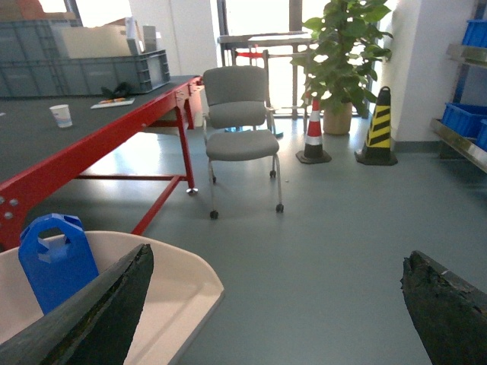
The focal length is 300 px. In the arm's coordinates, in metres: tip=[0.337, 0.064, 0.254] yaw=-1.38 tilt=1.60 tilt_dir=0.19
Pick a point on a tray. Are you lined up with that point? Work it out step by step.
Tray: at (183, 289)
Going straight down, the gripper lands: below the image
Offset right in the image ≈ -0.082 m
Offset up in the image ≈ 0.119 m
Image right, in the arm's axes = (cos(yaw), sin(yaw)) = (cos(-1.38), sin(-1.38)) = (0.190, -0.982)
Image up, in the arm's axes = (-sin(yaw), cos(yaw)) = (0.982, 0.190)
Move = offset right × image right + offset up × image up = -0.082 × (0.190, -0.982) + 0.119 × (0.982, 0.190) = (0.101, 0.103) m
Goal = tip + move = (0.337, 0.064) + (0.101, 0.103) = (0.438, 0.167) m
Distance to move = √(0.101² + 0.103²) = 0.144 m
Lined up (within 0.02 m)? 0.144 ≥ 0.02, so no
